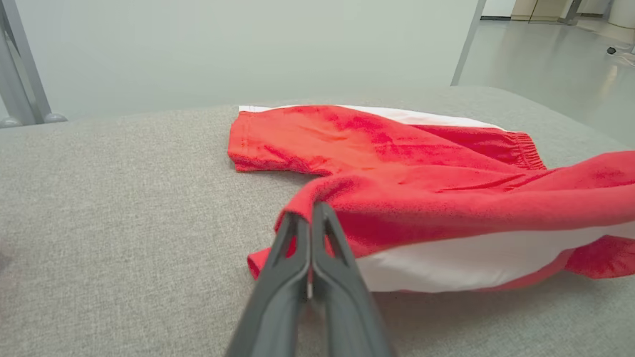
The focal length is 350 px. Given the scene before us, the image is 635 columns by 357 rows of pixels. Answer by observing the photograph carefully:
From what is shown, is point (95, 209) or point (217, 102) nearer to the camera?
point (95, 209)

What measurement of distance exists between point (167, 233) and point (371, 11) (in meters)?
0.670

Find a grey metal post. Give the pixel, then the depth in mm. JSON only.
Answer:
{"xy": [2, 43], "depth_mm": 490}

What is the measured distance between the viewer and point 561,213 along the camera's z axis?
168mm

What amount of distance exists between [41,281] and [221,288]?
0.324 ft

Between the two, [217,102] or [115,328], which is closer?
[115,328]

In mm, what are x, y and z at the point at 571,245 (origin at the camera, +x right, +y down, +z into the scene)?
(137, 36, 189)

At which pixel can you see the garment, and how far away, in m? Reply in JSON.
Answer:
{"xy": [369, 136], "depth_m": 0.319}

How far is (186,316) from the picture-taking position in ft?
0.577

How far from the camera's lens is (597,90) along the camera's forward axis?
6.229 ft

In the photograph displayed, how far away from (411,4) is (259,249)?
0.720 metres

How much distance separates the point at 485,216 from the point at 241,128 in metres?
0.221

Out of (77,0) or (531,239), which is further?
(77,0)

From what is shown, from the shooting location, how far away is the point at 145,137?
1.058 feet

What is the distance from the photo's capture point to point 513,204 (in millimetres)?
160

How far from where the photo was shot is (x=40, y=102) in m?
0.558

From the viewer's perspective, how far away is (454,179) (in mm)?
267

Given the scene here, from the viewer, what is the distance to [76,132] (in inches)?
12.77

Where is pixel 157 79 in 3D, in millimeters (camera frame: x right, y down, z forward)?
(-293, -182, 621)
